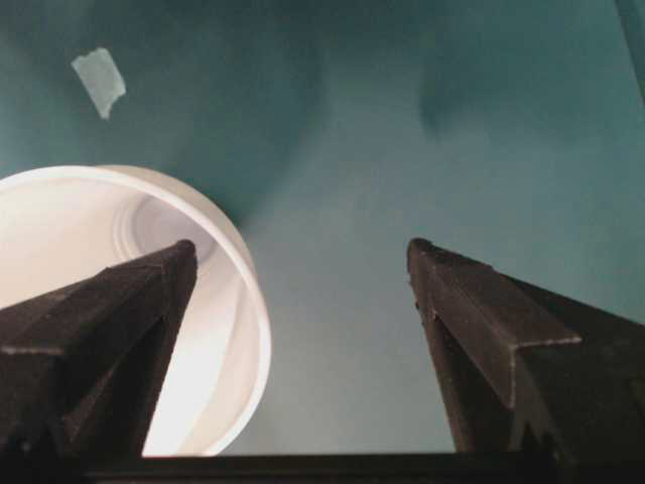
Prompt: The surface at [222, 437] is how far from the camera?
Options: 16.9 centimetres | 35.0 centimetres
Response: 16.9 centimetres

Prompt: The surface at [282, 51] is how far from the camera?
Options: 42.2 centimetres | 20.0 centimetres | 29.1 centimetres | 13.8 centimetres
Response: 20.0 centimetres

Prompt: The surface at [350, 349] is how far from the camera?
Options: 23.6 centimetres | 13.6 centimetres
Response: 23.6 centimetres

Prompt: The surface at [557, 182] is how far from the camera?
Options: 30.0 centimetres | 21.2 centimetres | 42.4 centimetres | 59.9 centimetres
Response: 21.2 centimetres

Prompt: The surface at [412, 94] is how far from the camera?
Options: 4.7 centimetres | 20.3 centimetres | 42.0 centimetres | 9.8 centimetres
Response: 20.3 centimetres

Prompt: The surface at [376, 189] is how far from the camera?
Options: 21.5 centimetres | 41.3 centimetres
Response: 21.5 centimetres

